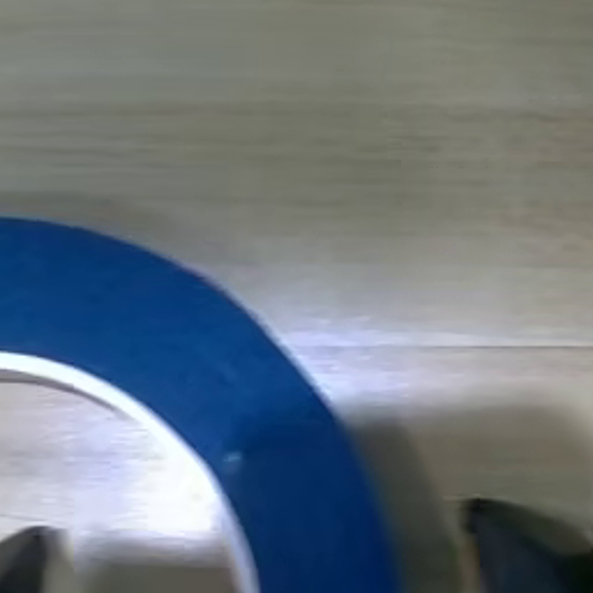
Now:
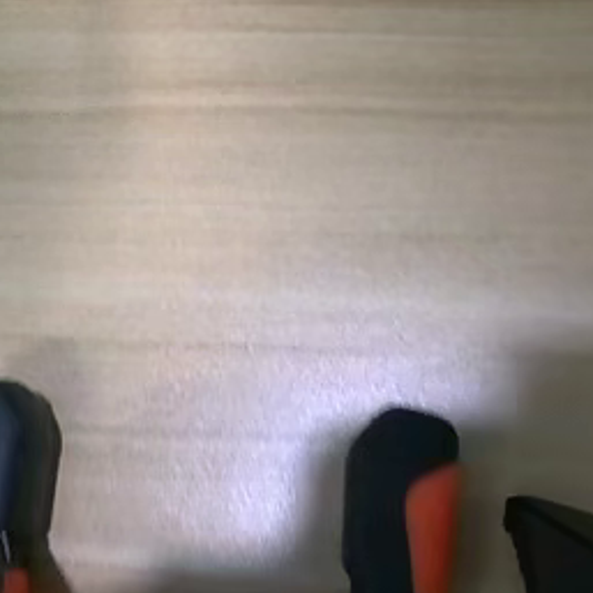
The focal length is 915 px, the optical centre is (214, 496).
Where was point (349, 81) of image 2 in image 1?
out of view
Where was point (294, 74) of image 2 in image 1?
out of view
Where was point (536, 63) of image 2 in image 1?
out of view
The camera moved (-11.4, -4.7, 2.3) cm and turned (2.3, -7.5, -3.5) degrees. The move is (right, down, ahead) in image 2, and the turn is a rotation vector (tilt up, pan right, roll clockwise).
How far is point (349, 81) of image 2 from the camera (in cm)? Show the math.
Same point in image 1: out of view, so can't triangulate
Depth ≈ 14.1 cm
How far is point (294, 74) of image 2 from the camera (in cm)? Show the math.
Same point in image 1: out of view, so can't triangulate
Depth ≈ 14.3 cm
